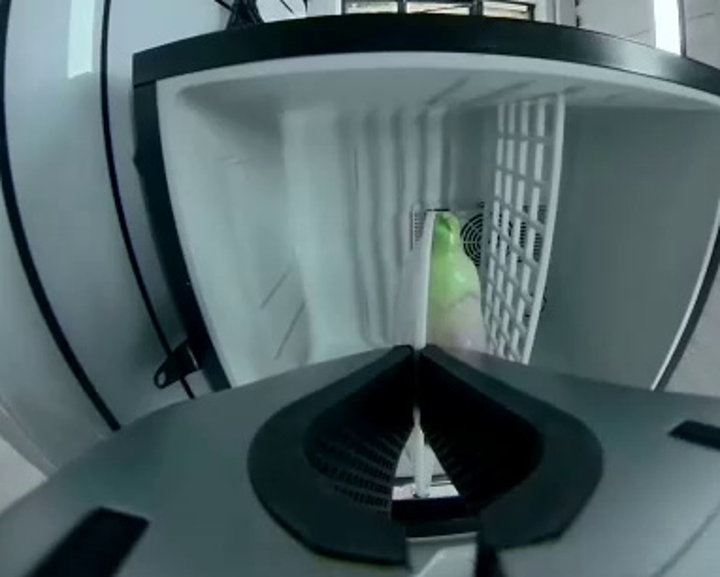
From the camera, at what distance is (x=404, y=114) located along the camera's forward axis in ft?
0.96

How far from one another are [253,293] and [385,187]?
0.664ft

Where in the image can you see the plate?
(423, 293)

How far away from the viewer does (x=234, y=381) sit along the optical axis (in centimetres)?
23.9

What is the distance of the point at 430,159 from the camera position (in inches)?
12.57

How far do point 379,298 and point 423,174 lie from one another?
7.75 inches

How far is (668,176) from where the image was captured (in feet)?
0.52

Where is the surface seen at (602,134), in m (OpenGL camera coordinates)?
(0.277, 0.162, -0.220)

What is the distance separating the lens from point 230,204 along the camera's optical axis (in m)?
0.22

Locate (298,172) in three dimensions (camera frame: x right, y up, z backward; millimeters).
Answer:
(-82, 143, -342)

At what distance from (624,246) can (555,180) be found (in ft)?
0.58

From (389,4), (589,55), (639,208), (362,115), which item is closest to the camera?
(589,55)

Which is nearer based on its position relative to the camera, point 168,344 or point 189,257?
point 189,257

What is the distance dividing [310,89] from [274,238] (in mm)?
180

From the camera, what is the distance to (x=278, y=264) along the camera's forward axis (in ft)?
1.06

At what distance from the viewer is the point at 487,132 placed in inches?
11.30

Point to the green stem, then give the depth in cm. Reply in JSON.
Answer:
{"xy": [451, 264], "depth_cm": 12.7}

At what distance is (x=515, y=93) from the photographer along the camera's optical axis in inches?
6.14

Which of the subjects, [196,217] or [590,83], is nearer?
[590,83]
